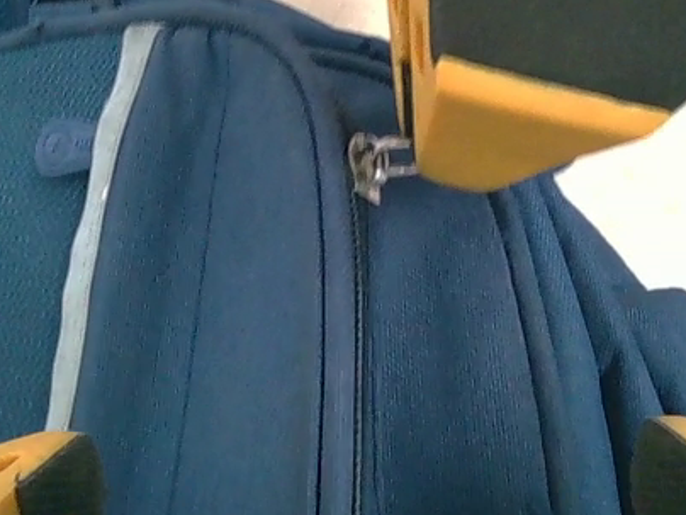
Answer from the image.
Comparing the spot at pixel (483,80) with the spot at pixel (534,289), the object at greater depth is the spot at pixel (534,289).
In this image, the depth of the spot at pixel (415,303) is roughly 0.14 meters.
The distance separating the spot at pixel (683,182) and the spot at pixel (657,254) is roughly 0.03 meters.
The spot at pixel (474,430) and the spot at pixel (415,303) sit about 0.03 meters from each other.
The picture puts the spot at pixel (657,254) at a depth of 0.23 meters.
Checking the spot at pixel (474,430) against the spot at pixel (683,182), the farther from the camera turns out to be the spot at pixel (683,182).
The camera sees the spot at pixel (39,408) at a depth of 0.15 meters.
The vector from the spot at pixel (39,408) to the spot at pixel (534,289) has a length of 0.11 meters.
